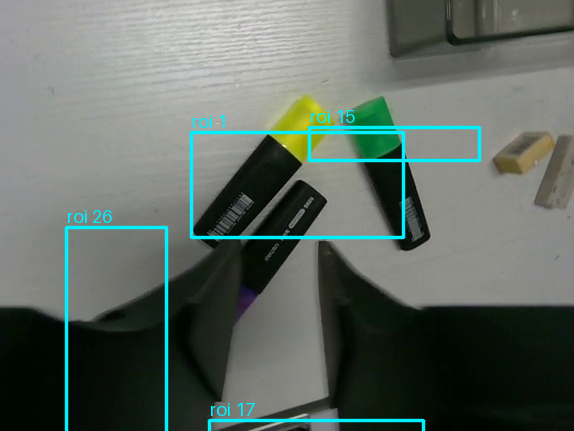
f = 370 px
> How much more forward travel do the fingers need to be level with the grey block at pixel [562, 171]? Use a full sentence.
The approach depth from the fingertips to the grey block at pixel [562, 171] is about 11.5 centimeters.
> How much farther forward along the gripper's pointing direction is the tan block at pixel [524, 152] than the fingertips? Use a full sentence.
The forward distance from the fingertips along the approach axis to the tan block at pixel [524, 152] is 10.9 centimeters.
